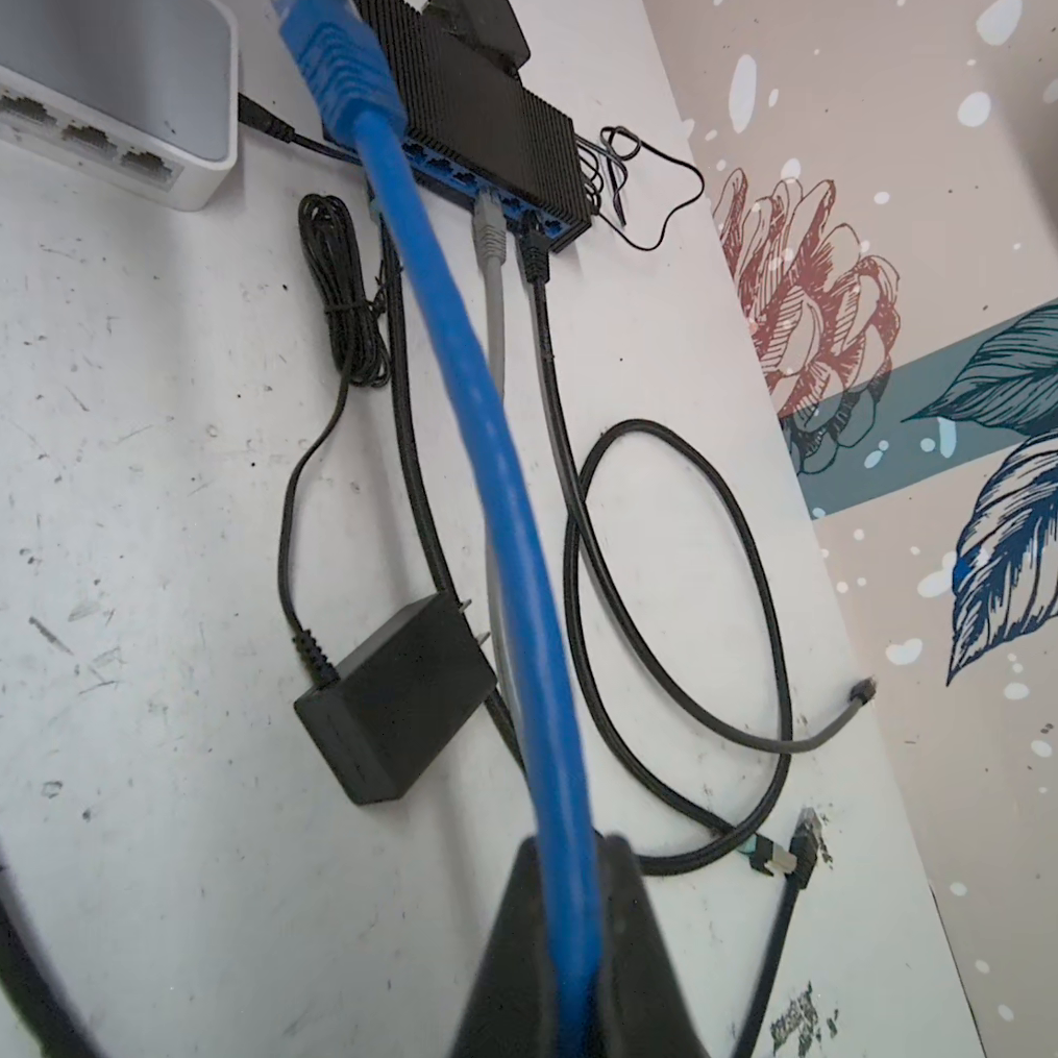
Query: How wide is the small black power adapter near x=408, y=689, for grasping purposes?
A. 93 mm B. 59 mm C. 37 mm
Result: C
